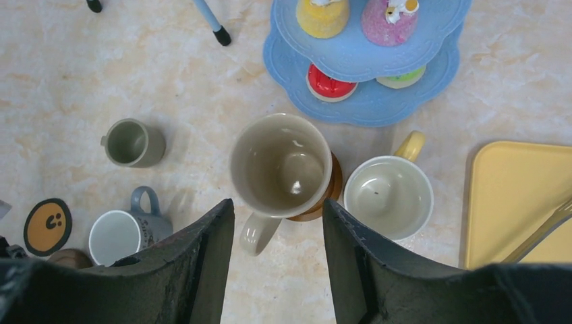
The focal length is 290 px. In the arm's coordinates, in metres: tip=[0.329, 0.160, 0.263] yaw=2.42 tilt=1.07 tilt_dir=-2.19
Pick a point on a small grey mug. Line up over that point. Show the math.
Small grey mug: at (133, 144)
Spot straight below the gripper: (301, 211)
Gap right in the image ≈ -0.266 m
Gap up in the image ≈ 0.103 m
Image right, in the arm's axes = (cos(yaw), sin(yaw)) = (cos(2.42), sin(2.42)) = (-0.751, 0.661)
Image up, in the arm's axes = (-sin(yaw), cos(yaw)) = (-0.661, -0.751)
Move = gap right × image right + gap up × image up = -0.266 × (-0.751, 0.661) + 0.103 × (-0.661, -0.751) = (0.132, -0.253) m
Target = tip + move = (0.329, 0.160) + (0.132, -0.253) = (0.461, -0.093) m
Length of the move = √(0.132² + (-0.253)²) = 0.285 m
Lined up already (within 0.02 m)? 0.285 ≥ 0.02, so no
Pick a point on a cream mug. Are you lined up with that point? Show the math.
Cream mug: at (280, 155)
Spot straight below the gripper: (301, 211)
Gap right in the image ≈ -0.037 m
Gap up in the image ≈ 0.072 m
Image right, in the arm's axes = (cos(yaw), sin(yaw)) = (cos(2.42), sin(2.42)) = (-0.751, 0.661)
Image up, in the arm's axes = (-sin(yaw), cos(yaw)) = (-0.661, -0.751)
Move = gap right × image right + gap up × image up = -0.037 × (-0.751, 0.661) + 0.072 × (-0.661, -0.751) = (-0.020, -0.079) m
Target = tip + move = (0.329, 0.160) + (-0.020, -0.079) = (0.309, 0.081) m
Length of the move = √((-0.020)² + (-0.079)²) = 0.081 m
Lined up (within 0.02 m)? 0.081 ≥ 0.02, so no
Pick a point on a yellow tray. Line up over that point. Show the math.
Yellow tray: at (521, 178)
Spot straight below the gripper: (301, 211)
Gap right in the image ≈ 0.252 m
Gap up in the image ≈ 0.044 m
Image right, in the arm's axes = (cos(yaw), sin(yaw)) = (cos(2.42), sin(2.42)) = (-0.751, 0.661)
Image up, in the arm's axes = (-sin(yaw), cos(yaw)) = (-0.661, -0.751)
Move = gap right × image right + gap up × image up = 0.252 × (-0.751, 0.661) + 0.044 × (-0.661, -0.751) = (-0.218, 0.134) m
Target = tip + move = (0.329, 0.160) + (-0.218, 0.134) = (0.111, 0.294) m
Length of the move = √((-0.218)² + 0.134²) = 0.256 m
Lined up already (within 0.02 m)? 0.256 ≥ 0.02, so no
